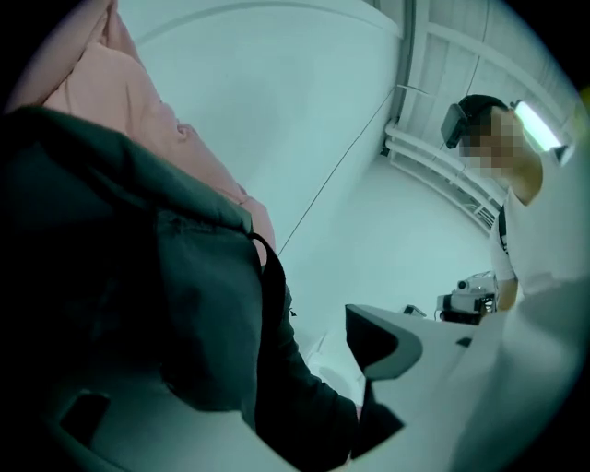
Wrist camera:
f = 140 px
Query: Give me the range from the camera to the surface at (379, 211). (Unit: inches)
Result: The camera is 50.3 inches from the surface at (379, 211).
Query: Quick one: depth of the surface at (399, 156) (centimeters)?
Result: About 142.1 centimeters from the camera.
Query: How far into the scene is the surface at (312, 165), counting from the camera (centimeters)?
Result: It's roughly 52.5 centimeters from the lens.
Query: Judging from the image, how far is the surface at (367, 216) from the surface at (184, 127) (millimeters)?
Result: It comes to 1441 millimeters.
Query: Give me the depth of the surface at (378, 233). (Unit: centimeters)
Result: It's roughly 120.6 centimeters from the lens.
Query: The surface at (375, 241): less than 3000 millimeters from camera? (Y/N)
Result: Y
